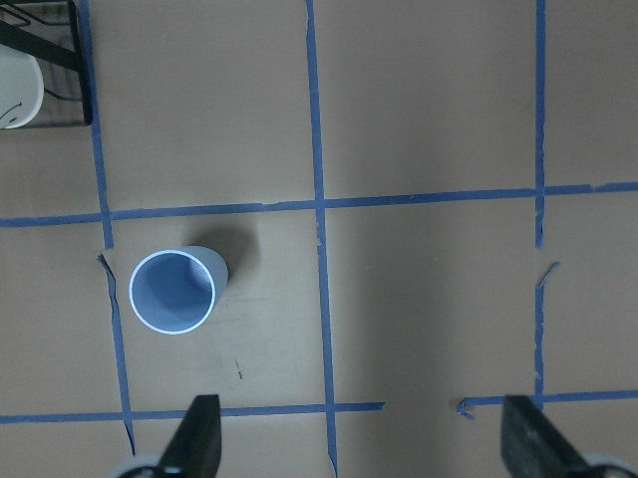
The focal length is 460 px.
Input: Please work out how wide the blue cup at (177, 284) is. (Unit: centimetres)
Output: 8.8 centimetres
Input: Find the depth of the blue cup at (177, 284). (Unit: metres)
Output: 0.485 metres
